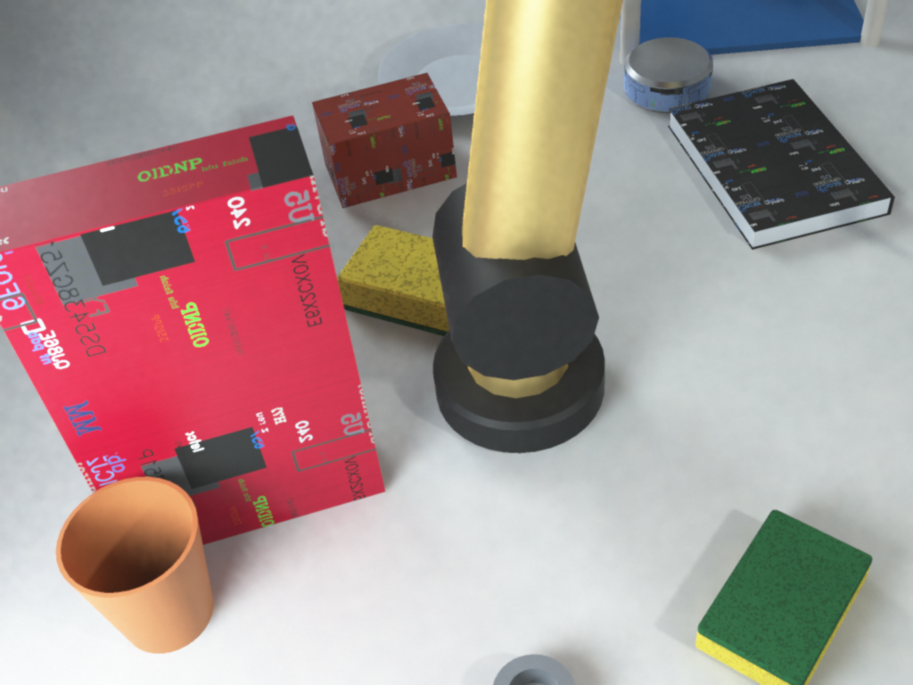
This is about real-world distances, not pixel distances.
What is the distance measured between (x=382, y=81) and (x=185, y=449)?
54.3 centimetres

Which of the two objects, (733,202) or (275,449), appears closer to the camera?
(275,449)

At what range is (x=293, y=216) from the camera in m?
0.62

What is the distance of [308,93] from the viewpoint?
1.18m

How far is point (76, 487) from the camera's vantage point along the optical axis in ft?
2.79

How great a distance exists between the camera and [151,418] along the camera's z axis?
702 millimetres

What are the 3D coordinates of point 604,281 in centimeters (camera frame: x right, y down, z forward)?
(12.4, -5.1, 95.1)

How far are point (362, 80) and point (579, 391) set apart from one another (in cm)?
51.0

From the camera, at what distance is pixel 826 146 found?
101.3 cm

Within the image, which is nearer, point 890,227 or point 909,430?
point 909,430

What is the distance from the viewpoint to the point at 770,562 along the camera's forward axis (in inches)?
28.63

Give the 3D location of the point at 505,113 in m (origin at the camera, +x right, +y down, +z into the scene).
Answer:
(0.028, -0.133, 0.659)

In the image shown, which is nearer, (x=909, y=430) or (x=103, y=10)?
(x=909, y=430)

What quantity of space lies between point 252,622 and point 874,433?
45.9 centimetres

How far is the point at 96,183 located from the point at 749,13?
2.645ft

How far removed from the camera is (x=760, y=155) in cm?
101.3

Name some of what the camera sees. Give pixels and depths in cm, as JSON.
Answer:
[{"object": "sponge", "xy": [783, 602], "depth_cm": 70.7}, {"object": "box", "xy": [386, 139], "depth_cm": 100.7}]

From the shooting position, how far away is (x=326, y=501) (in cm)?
81.0
